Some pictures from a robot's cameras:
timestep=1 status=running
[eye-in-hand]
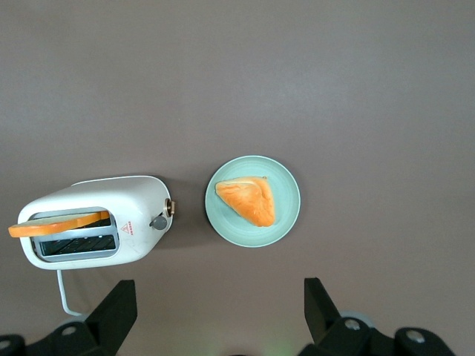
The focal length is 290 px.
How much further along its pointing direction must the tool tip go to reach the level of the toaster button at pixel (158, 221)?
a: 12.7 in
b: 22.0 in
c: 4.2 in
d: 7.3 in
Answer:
a
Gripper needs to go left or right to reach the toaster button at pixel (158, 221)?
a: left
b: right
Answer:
a
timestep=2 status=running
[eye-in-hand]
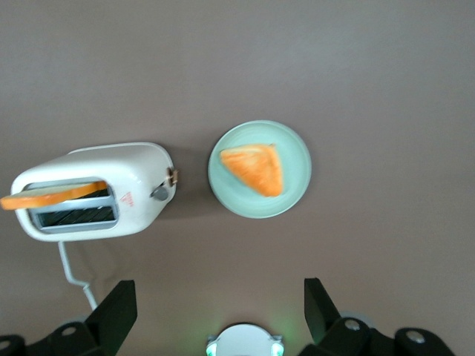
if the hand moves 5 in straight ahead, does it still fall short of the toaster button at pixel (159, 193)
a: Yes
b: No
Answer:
a
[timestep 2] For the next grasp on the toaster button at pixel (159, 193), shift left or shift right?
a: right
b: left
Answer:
b
